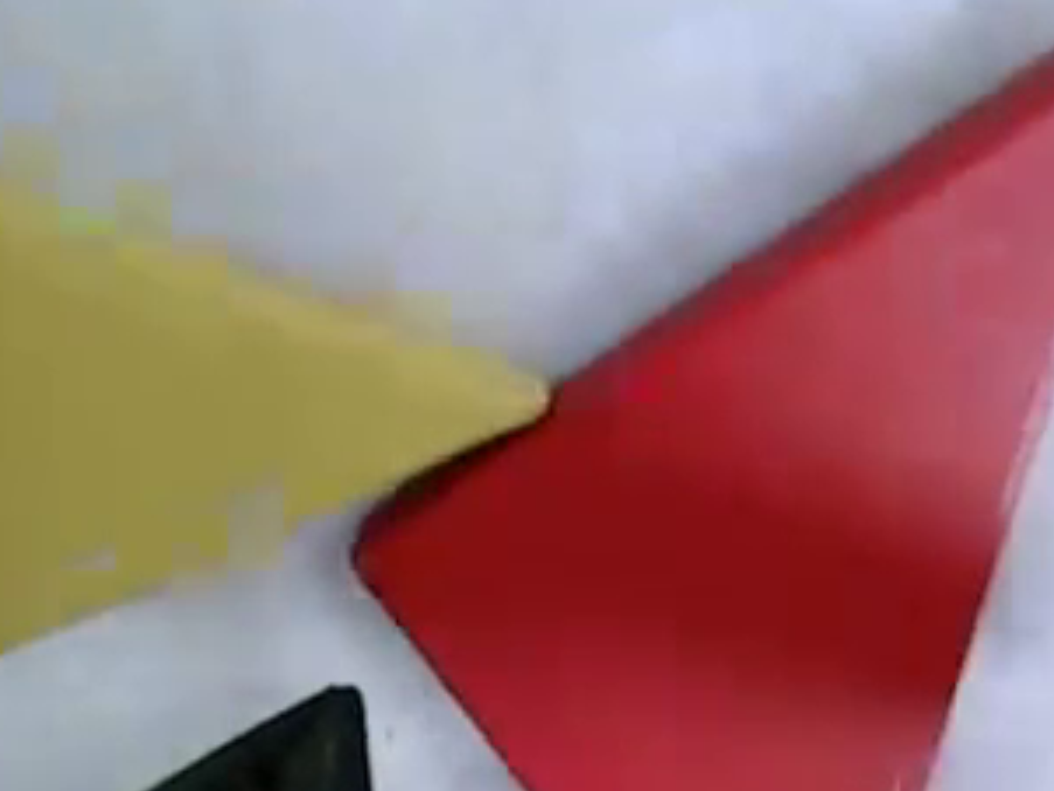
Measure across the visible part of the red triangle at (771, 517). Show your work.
Actual size ≈ 3.8 cm
Edge pixels: (508, 435), (989, 586)
Apparent size = √((989 − 508)² + (586 − 435)²) = 504 px
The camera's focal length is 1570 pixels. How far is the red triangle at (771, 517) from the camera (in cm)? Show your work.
Depth = focal length × actual size / apparent size = 1570 × 3.8 / 504 = 11.8 cm
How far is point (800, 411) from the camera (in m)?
0.114
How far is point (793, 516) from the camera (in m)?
0.117
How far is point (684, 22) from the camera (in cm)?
11.3
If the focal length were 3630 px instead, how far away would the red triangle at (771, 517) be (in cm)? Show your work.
Depth = focal length × actual size / apparent size = 3630 × 3.8 / 504 = 27.4 cm
